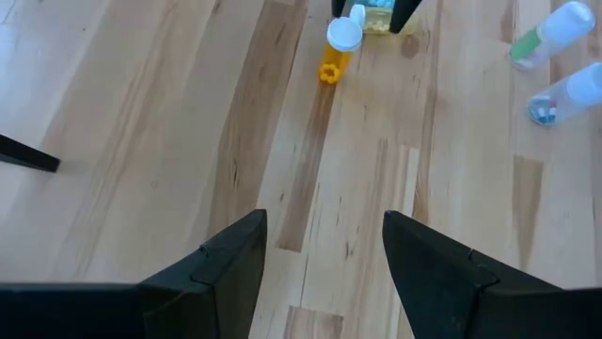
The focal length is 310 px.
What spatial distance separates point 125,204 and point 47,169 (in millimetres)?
63

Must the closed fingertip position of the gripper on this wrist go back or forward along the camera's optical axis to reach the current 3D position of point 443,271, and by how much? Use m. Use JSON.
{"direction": "back", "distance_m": 0.039}

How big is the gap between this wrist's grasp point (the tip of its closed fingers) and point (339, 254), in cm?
14.6

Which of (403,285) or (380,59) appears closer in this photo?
(403,285)

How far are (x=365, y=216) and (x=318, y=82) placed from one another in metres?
0.128

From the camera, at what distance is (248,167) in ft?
0.834

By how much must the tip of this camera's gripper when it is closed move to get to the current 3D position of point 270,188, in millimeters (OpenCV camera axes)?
(-37, -5, 142)

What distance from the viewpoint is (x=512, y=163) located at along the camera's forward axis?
0.286 m

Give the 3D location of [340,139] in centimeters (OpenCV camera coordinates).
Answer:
(3.3, -2.8, 27.0)

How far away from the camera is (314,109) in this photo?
0.274 m

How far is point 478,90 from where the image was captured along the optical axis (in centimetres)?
30.0

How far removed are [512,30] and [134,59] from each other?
0.381 metres

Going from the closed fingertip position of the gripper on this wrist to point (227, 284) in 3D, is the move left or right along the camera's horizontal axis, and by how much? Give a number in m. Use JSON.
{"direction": "left", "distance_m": 0.026}

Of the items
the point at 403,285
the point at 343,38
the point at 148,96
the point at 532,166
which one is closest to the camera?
the point at 403,285

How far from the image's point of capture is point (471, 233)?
0.265 metres

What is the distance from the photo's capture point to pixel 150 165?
24.4cm

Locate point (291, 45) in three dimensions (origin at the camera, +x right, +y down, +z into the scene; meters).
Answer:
(-0.011, -0.119, 0.287)

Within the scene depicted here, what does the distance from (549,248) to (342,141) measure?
0.685 feet

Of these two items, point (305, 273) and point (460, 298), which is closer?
point (460, 298)

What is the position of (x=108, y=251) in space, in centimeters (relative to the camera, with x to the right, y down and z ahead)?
(-14.5, 6.0, 22.5)

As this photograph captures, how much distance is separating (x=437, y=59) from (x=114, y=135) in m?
0.305

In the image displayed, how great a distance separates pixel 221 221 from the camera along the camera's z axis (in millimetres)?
241

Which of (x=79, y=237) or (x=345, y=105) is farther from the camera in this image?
(x=345, y=105)

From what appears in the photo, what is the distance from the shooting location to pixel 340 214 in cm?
25.4

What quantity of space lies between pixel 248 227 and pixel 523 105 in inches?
13.00

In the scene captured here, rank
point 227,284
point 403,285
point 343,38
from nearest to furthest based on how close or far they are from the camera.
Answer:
point 227,284 < point 403,285 < point 343,38

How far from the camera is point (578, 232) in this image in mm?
277
